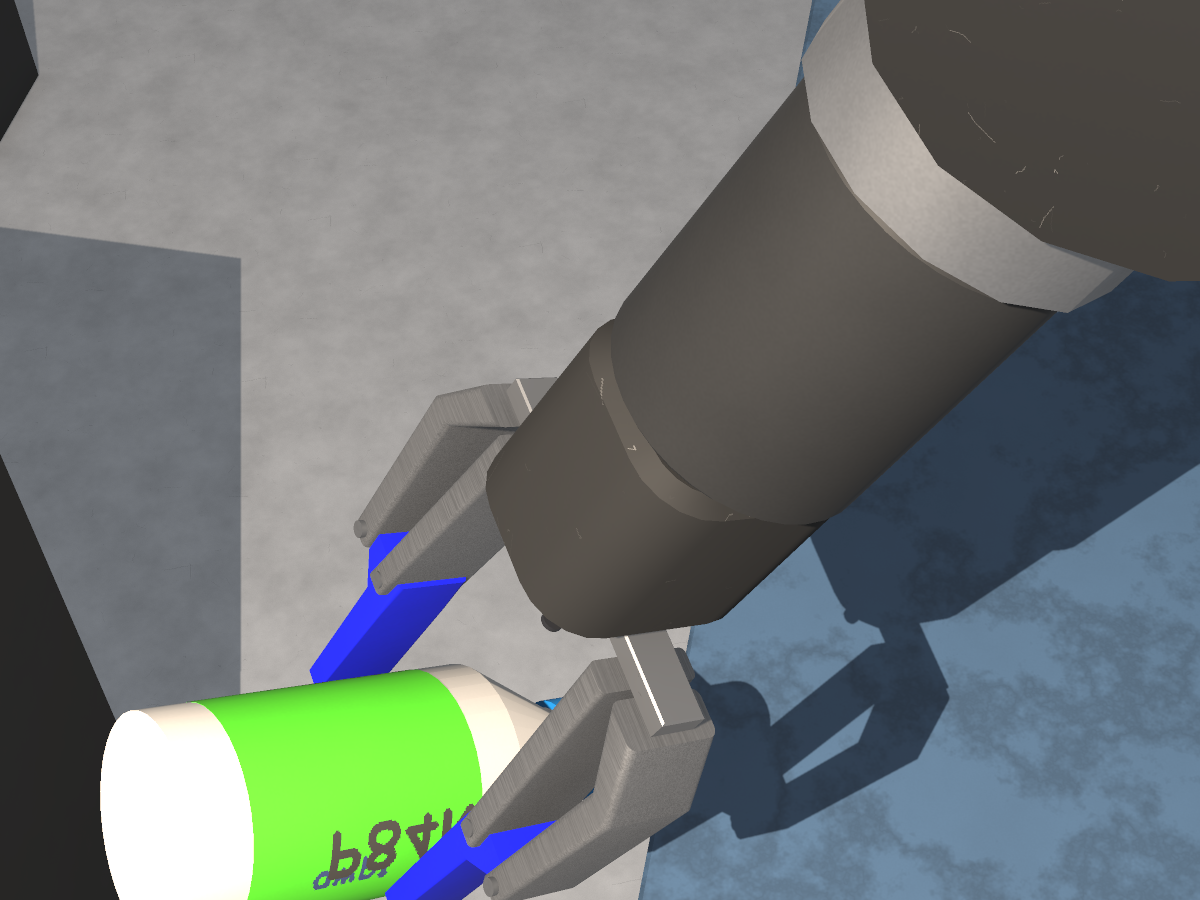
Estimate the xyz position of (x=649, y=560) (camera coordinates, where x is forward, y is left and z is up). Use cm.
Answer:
(36.8, -1.0, -2.2)

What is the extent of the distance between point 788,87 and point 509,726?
80.91 inches

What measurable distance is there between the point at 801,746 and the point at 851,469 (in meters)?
0.459

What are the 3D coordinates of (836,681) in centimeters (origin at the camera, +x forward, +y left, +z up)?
(80.7, -10.2, -10.0)

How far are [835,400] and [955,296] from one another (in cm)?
3.2

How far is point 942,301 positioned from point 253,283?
2.008 meters

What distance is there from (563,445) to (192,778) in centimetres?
13.7

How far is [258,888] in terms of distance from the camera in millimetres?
451

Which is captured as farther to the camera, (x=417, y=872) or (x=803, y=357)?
(x=417, y=872)

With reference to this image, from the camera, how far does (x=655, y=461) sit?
0.356 m

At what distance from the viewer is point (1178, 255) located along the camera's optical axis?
0.276m

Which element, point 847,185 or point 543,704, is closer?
point 847,185

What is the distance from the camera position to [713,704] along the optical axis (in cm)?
80.1

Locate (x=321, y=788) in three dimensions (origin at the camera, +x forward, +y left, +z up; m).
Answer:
(0.459, 0.069, -0.083)

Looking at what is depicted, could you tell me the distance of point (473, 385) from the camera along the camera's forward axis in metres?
2.144

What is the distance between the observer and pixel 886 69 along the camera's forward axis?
275 millimetres

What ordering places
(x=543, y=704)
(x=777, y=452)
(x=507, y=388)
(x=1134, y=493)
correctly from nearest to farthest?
1. (x=777, y=452)
2. (x=507, y=388)
3. (x=543, y=704)
4. (x=1134, y=493)

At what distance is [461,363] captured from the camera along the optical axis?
2165mm

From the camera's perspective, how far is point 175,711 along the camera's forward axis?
0.460 m

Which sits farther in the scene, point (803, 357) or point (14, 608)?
point (14, 608)

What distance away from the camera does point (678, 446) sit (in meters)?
0.349

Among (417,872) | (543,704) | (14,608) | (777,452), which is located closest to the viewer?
(777,452)

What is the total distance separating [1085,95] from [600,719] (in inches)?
7.66
